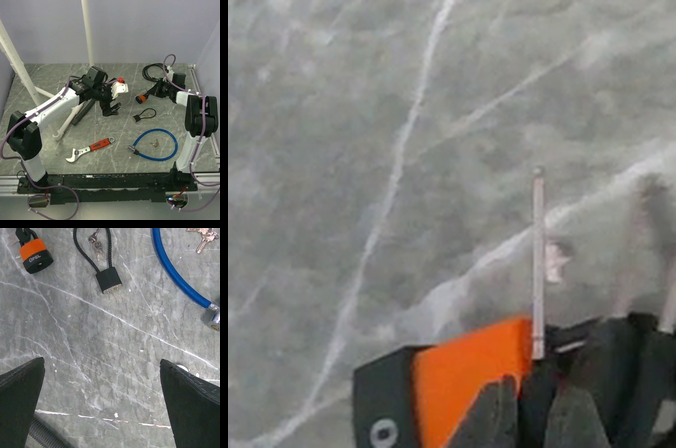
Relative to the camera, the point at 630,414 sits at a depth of 6.8 inches.
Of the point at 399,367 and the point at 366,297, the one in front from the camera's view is the point at 399,367.
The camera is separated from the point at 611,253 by 7.7 inches.
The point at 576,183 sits 8.0 inches from the camera.
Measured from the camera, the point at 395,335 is 9.2 inches away.
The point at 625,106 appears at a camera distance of 7.7 inches.
